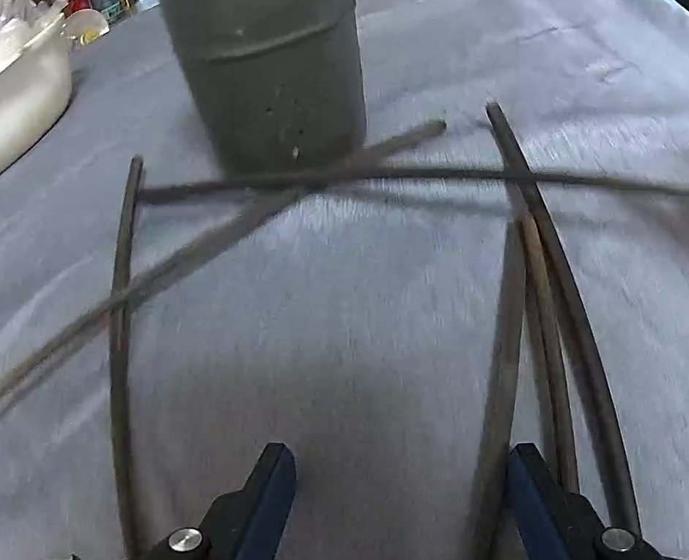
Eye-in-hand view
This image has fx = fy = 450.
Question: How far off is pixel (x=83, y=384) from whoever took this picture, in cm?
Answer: 15.8

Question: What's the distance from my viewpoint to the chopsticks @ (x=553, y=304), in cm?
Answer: 14.9

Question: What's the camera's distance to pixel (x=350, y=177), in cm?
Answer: 20.0

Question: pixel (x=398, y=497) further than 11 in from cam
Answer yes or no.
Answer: No

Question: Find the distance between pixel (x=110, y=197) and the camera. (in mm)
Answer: 230

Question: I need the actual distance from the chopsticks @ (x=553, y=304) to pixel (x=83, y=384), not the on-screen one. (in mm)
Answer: 184

